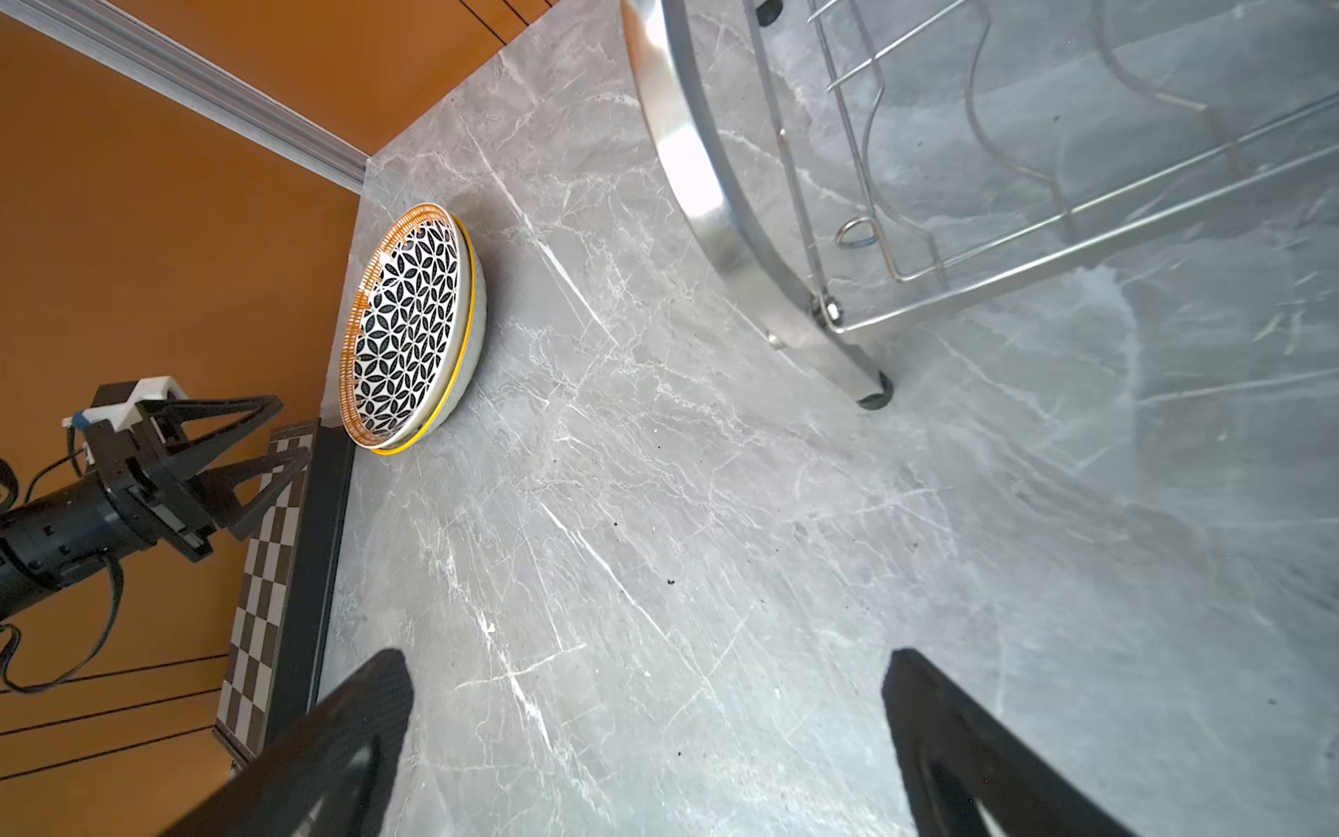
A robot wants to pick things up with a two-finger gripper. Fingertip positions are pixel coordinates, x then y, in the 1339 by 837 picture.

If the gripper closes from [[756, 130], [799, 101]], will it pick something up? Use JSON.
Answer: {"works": true}

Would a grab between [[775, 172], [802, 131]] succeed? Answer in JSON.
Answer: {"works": false, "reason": "slips"}

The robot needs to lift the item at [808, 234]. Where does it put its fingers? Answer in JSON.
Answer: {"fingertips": [[768, 161], [809, 142]]}

